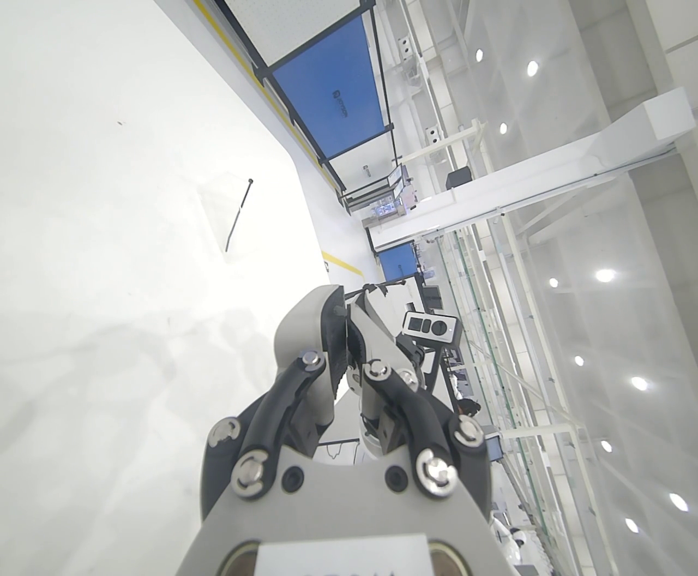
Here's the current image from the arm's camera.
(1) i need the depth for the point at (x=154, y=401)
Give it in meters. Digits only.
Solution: 0.18
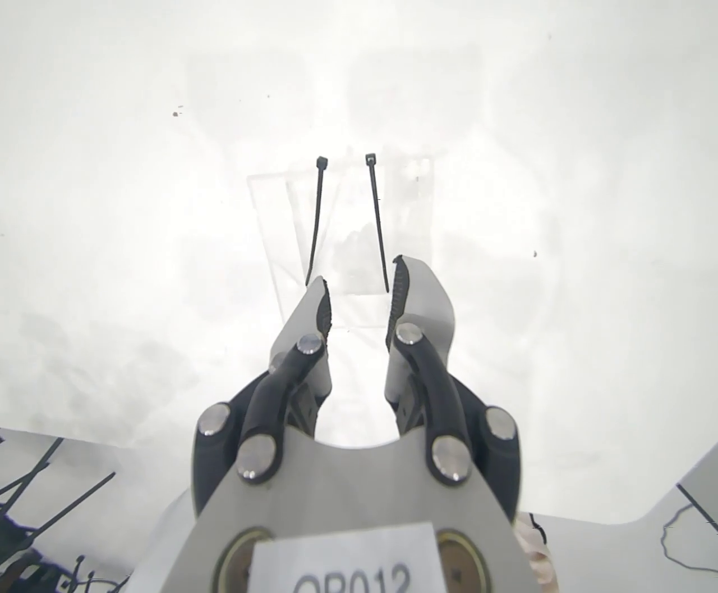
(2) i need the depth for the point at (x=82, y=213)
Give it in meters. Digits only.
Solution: 0.18
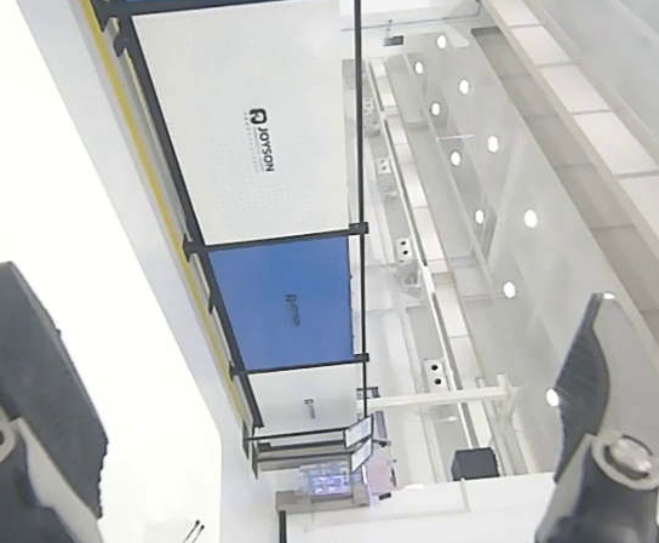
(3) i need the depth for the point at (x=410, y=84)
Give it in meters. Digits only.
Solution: 6.84
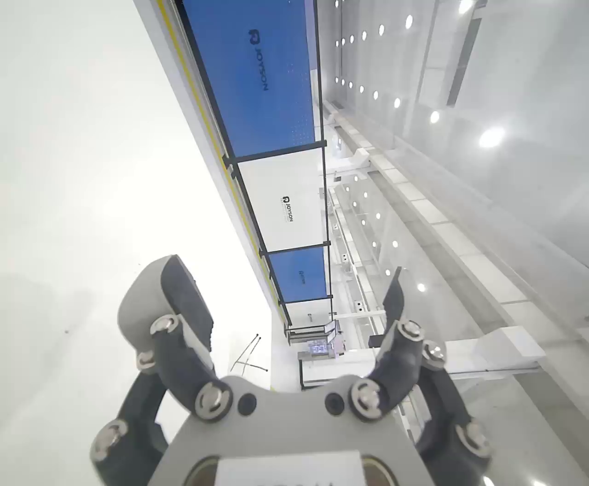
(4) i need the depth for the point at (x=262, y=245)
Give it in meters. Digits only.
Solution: 2.38
